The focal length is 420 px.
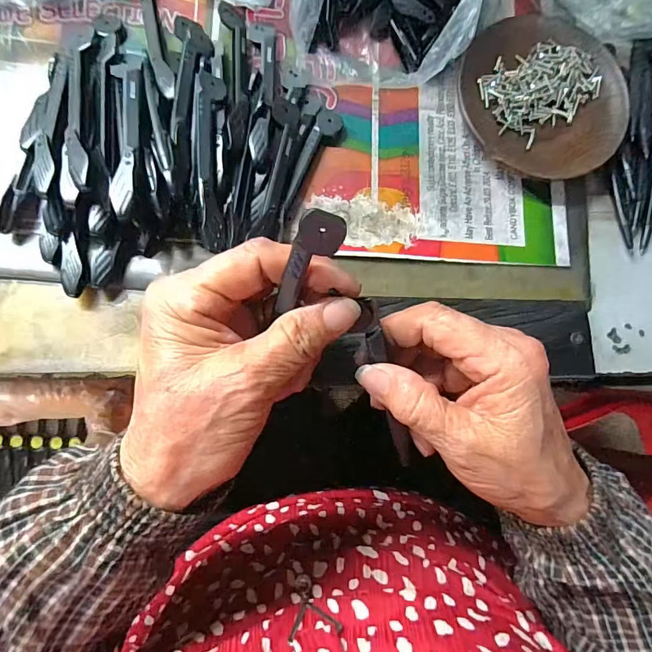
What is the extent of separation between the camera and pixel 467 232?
269mm

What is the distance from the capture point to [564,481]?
17.4cm

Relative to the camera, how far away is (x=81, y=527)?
16.2 cm

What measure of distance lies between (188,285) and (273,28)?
0.214m

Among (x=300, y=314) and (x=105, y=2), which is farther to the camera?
(x=105, y=2)

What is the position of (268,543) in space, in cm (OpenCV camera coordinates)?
(-4.2, 15.9, 30.1)

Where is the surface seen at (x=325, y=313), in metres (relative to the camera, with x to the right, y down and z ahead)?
(0.000, -0.005, 0.173)

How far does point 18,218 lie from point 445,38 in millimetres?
273

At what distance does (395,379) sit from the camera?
0.181 metres

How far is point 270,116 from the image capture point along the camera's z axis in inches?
9.92

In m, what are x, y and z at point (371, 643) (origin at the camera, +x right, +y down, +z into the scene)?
(0.022, 0.156, 0.199)

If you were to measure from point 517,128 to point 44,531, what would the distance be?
0.337 meters

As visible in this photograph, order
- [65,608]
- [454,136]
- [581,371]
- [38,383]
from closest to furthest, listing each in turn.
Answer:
1. [65,608]
2. [581,371]
3. [454,136]
4. [38,383]

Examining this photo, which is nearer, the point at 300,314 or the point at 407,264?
the point at 300,314

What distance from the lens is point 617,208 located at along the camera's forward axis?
0.282 meters

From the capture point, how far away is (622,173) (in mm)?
283

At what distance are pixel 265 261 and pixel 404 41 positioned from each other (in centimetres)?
21.6

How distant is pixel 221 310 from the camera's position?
0.545 feet

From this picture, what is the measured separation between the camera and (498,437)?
0.557 ft

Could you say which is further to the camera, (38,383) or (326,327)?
(38,383)

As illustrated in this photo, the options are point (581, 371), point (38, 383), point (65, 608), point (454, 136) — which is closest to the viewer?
point (65, 608)

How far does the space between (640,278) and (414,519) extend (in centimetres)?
23.6

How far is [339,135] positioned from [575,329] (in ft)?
0.631
